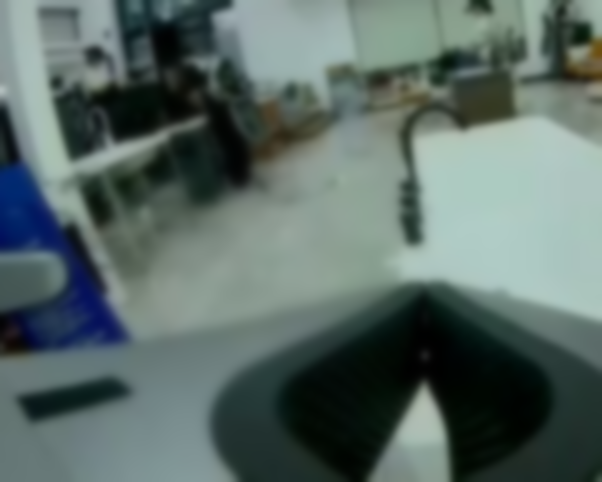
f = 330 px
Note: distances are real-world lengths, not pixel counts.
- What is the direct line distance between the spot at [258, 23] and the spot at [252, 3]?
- Just about 1.2 feet.
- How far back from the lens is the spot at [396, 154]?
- Roughly 10.5 feet from the viewpoint.
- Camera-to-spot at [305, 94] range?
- 17.6 feet.
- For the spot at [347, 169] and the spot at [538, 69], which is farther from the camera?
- The spot at [538, 69].
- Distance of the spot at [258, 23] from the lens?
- Roughly 16.7 feet.
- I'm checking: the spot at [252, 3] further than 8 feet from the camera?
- yes
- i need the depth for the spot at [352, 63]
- Depth: 15.8 feet.
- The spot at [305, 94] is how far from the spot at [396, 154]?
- approx 9.2 feet
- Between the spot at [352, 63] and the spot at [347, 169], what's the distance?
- Roughly 8.8 feet.
